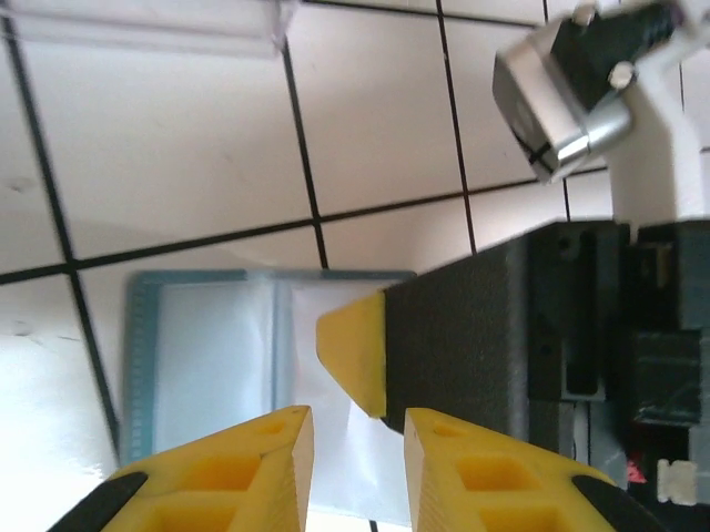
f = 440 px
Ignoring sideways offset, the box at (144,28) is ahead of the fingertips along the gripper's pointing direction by 118mm.
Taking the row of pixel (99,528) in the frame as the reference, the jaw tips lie above it.
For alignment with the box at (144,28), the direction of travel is left.
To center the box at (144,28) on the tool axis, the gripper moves 81mm left and 81mm up.
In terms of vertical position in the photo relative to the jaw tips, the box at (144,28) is further up.
